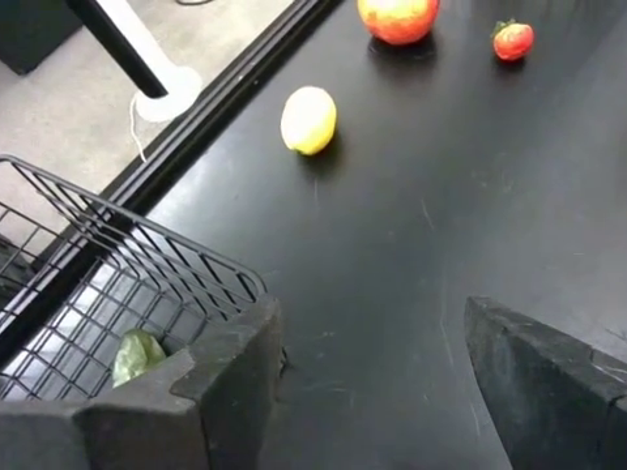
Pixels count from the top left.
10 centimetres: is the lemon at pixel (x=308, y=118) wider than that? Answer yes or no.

No.

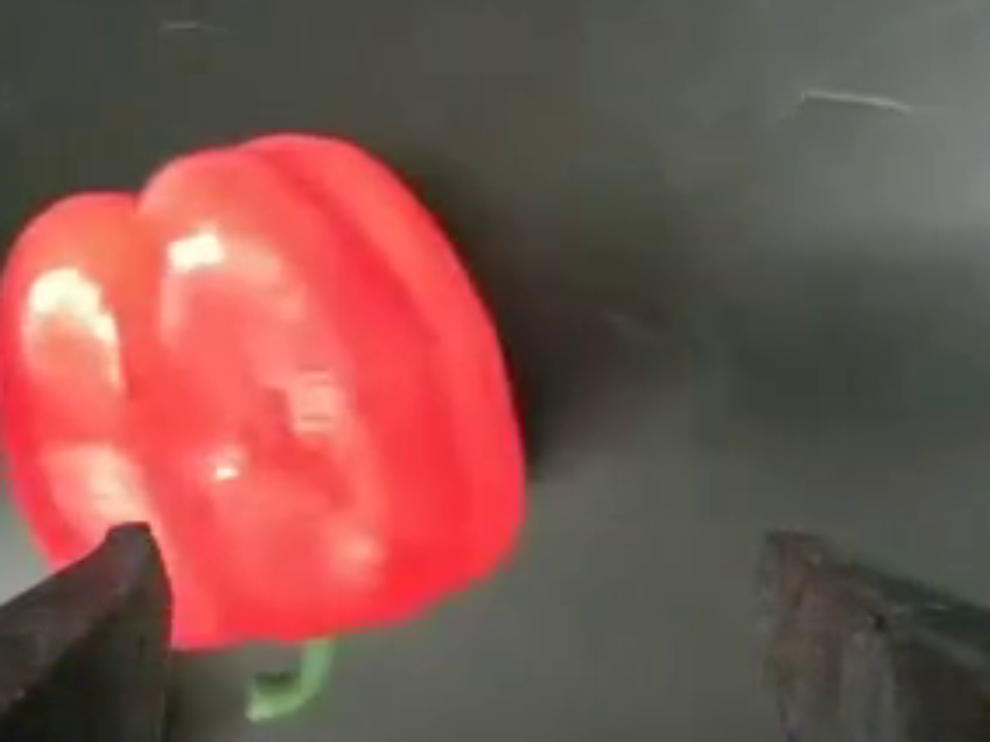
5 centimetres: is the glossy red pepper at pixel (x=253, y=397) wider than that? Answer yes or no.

Yes.

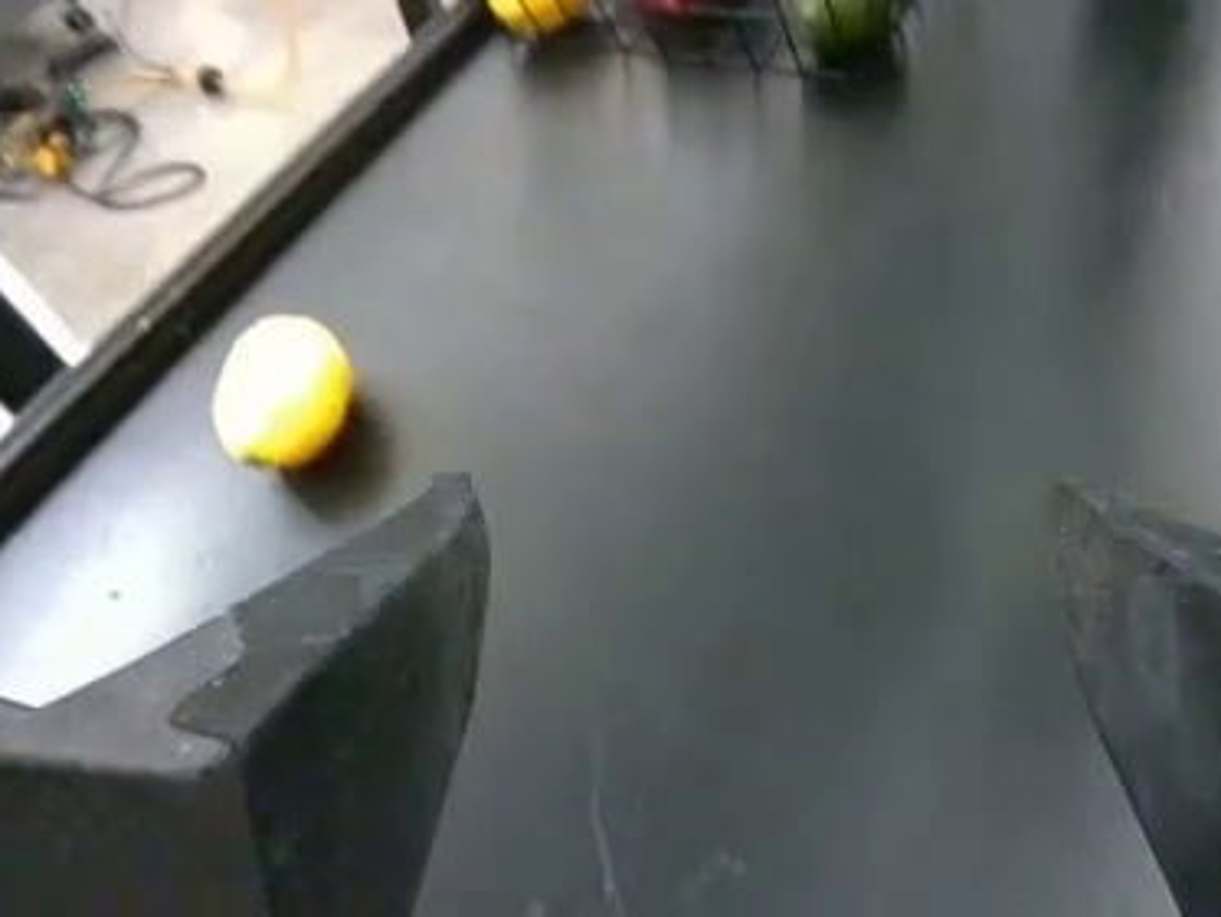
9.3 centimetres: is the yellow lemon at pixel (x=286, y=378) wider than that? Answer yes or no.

No.

